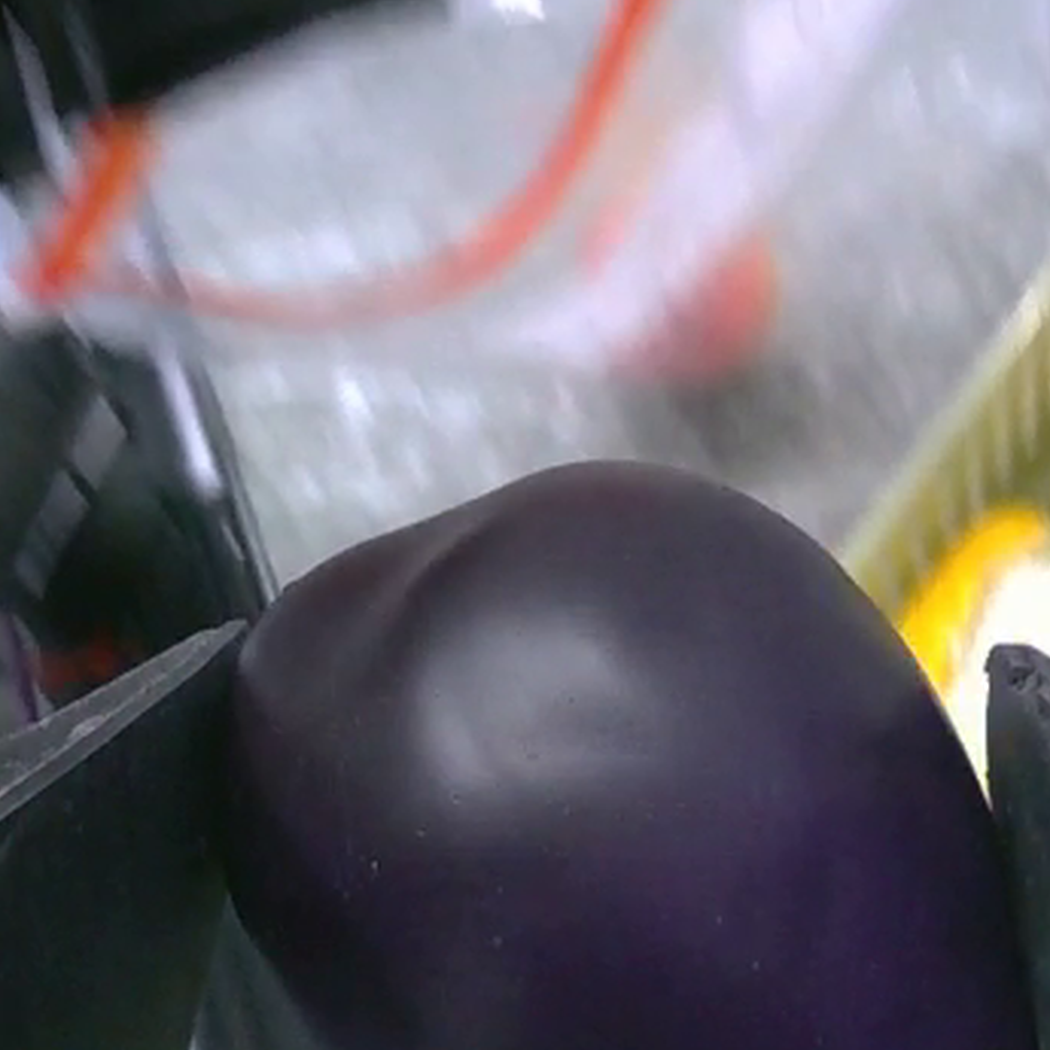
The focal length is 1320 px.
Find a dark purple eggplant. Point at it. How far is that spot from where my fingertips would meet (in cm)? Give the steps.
Where the fingertips would meet: at (621, 671), depth ≈ 14.9 cm
Dark purple eggplant: at (616, 859), depth ≈ 11.0 cm
Ahead = object depth - fingertip depth = 11.0 - 14.9 = -3.9 cm
Right of the fingertips ≈ 0.1 cm
Down from the fingertips ≈ 1.1 cm
Total distance = √(ahead² + right² + down²) = √((-3.9)² + 0.1² + 1.1²) = 4.1 cm
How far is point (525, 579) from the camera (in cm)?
12.1
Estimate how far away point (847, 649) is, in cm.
12.6
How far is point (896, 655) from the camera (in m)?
0.132
